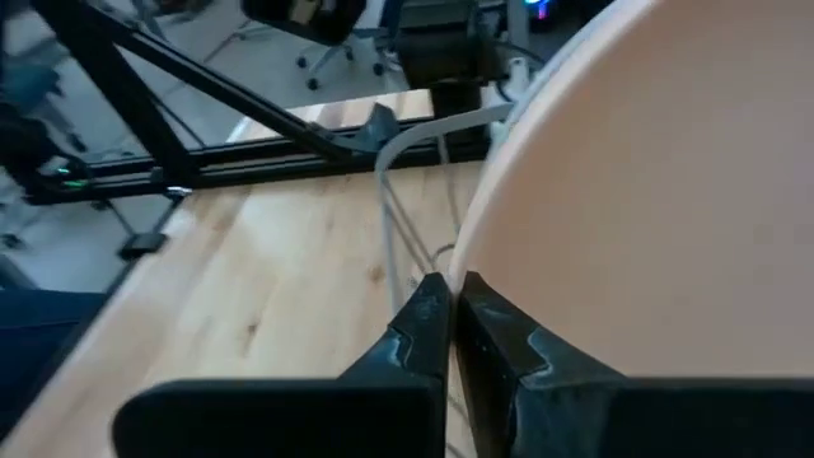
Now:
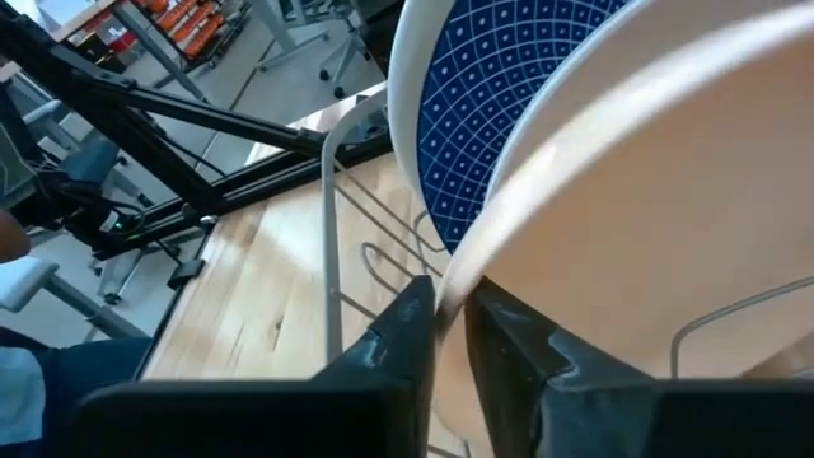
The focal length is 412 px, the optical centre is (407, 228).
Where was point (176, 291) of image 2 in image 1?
[127, 263]
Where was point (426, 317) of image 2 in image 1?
on the gripper
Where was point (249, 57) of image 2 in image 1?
[230, 21]
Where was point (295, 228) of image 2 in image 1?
[282, 224]
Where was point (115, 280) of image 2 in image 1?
[18, 220]
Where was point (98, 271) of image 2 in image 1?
[1, 207]
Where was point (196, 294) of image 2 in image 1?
[153, 272]
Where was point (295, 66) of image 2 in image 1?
[275, 44]
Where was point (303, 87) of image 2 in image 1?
[279, 67]
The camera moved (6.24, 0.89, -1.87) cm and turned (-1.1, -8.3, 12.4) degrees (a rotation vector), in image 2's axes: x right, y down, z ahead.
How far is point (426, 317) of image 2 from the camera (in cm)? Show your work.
In image 1: it moves with the camera, so can't triangulate
Estimated depth ≈ 8.0 cm
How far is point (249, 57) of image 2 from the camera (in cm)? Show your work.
In image 1: (230, 21)
Lens distortion: small
Corrected for the turn = (230, 21) rotated by (1.1, 8.3, -12.4) degrees = (257, 58)
Shift in x = 257 − 249 = 8 px, too small to triangulate
Estimated depth ≈ 375.8 cm
